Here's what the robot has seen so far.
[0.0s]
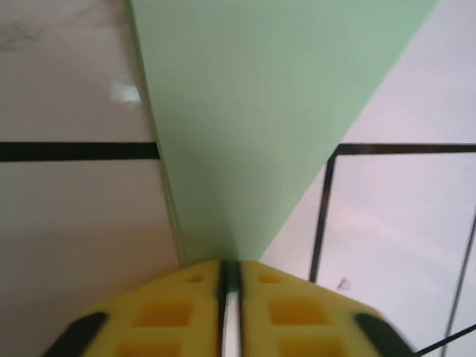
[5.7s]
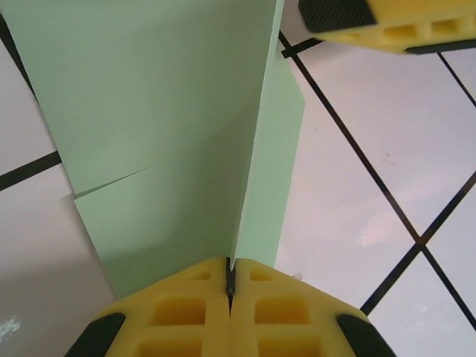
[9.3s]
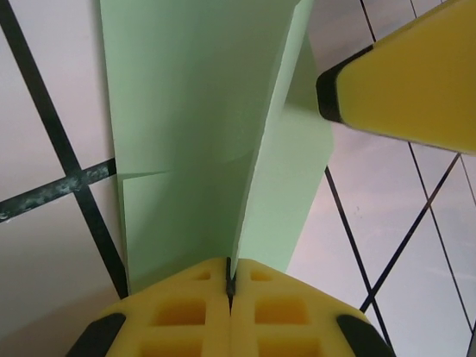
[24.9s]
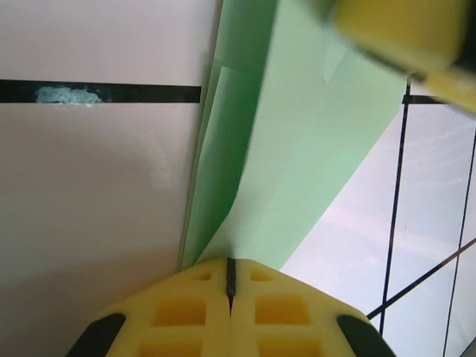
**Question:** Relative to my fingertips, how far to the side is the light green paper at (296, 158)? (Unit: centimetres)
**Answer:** For the light green paper at (296, 158): 2.1 cm to the right.

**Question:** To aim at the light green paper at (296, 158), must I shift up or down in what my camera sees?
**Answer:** Needs to go up.

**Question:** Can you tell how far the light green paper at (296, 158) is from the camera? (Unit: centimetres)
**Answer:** The depth is 10.7 cm.

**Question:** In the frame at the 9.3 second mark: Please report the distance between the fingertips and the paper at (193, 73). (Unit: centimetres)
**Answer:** My estimate: 6.2 cm.

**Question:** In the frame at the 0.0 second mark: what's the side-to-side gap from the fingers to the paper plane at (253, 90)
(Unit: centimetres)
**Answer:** Maybe 0.5 cm to the right.

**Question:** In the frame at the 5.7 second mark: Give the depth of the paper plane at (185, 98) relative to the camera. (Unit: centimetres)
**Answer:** 12.3 cm.

